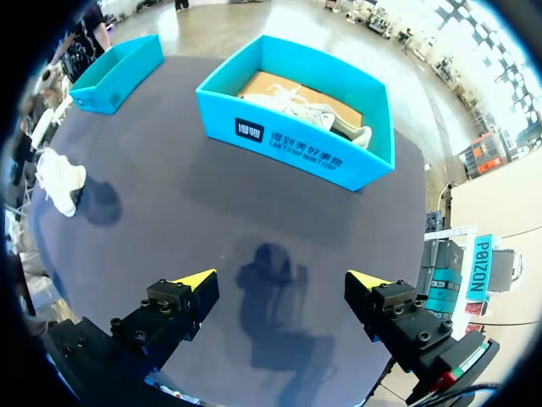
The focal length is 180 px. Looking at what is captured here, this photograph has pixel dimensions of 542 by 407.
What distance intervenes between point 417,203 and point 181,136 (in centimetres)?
69.4

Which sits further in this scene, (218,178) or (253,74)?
(253,74)

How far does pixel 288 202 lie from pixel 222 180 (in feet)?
0.467

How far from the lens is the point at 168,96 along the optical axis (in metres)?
0.361

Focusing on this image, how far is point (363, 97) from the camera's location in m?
0.410

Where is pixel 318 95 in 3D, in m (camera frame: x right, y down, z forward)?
(0.106, -0.335, 0.446)

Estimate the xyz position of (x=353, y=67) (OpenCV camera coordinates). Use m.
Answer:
(0.187, -0.373, 0.335)

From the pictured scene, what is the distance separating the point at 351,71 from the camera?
13.74 inches

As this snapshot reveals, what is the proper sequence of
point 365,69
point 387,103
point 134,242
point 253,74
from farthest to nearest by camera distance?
point 365,69, point 253,74, point 387,103, point 134,242

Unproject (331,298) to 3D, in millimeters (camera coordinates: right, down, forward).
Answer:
(103, 191, 337)

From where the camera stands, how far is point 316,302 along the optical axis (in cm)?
32.9

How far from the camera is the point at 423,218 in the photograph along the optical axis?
0.445 meters

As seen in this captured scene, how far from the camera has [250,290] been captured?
31.0 centimetres

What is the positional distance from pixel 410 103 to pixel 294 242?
3.189 m

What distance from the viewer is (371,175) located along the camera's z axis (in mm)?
313

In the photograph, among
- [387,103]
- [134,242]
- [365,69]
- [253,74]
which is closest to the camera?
[134,242]

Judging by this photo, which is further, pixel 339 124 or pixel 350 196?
pixel 350 196

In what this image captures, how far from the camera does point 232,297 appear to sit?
300 mm

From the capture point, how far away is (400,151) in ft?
1.579

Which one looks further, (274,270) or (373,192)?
(373,192)

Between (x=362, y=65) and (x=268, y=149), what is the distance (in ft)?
9.337

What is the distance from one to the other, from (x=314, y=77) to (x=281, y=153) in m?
0.288

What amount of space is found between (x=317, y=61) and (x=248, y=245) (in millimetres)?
491
